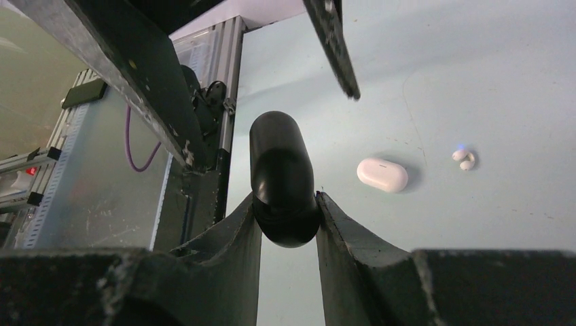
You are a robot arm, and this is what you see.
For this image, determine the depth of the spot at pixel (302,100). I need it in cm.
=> I'd estimate 51.6 centimeters.
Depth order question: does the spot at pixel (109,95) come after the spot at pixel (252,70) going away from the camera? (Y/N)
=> Y
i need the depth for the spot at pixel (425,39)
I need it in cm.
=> Approximately 47.4 centimeters.
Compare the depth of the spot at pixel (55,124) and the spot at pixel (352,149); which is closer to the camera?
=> The spot at pixel (352,149) is nearer the lens.
